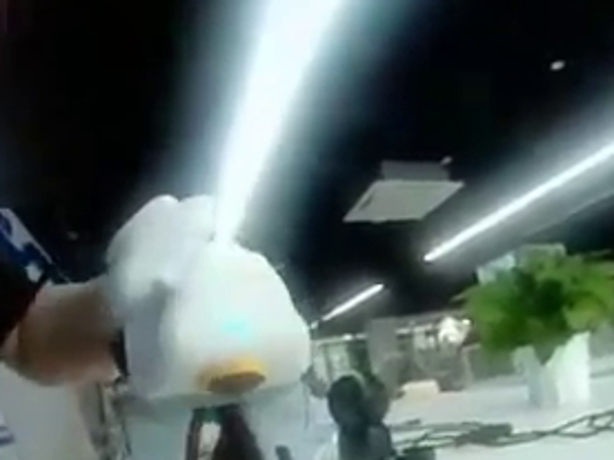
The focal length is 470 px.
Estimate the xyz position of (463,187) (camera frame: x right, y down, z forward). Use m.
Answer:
(1.595, -0.463, 4.661)

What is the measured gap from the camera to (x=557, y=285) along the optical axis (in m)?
0.782

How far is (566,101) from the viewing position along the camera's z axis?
324.9 centimetres

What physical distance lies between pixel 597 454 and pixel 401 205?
177.20 inches

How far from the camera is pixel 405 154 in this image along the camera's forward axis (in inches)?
161.50

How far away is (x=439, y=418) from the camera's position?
959 millimetres

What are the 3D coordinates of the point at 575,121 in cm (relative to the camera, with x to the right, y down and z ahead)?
(223.1, -100.6, 348.5)

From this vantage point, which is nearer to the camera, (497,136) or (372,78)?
(372,78)

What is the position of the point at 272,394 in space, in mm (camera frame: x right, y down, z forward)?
(-17, 78, 217)

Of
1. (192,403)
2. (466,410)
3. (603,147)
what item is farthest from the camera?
(603,147)

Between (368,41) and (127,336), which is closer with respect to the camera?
(127,336)

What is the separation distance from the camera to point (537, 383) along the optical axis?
82.1 centimetres

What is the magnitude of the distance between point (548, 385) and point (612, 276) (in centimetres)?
25.3

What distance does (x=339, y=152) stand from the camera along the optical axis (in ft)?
13.327

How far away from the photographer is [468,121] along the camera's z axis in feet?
11.949

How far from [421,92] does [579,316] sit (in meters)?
2.849

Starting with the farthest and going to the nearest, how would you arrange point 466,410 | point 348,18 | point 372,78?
point 372,78, point 348,18, point 466,410

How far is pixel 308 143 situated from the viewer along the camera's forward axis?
3914mm

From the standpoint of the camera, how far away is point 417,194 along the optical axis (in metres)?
4.593

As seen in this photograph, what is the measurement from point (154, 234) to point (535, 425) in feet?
2.254

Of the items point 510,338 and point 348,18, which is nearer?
point 510,338

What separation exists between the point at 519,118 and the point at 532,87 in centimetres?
41.6

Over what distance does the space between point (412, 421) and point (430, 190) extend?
12.265 ft
